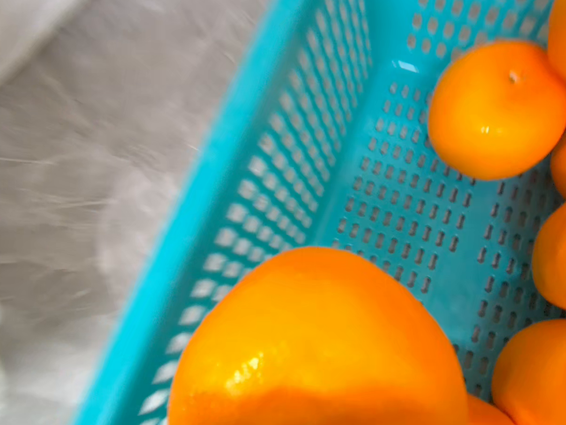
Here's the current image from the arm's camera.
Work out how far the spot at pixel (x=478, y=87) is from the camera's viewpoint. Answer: Depth: 16.4 cm.
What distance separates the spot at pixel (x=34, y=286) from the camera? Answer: It's 24.2 cm away.
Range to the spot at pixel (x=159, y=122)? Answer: It's 26.1 cm away.
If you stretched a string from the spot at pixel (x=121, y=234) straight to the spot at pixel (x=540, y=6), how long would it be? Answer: The distance is about 29.3 cm.
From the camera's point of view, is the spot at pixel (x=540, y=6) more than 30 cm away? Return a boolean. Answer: false
